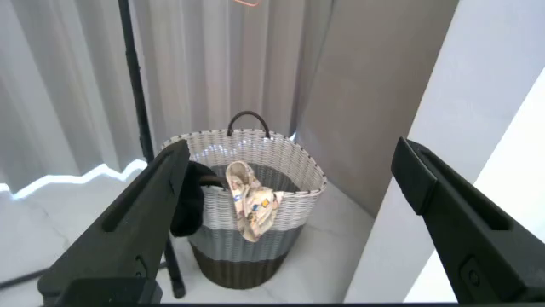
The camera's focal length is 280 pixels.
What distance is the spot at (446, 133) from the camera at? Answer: 39.7 cm
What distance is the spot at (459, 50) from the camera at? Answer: 35.6 cm
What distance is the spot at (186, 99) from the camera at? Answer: 144.4 cm
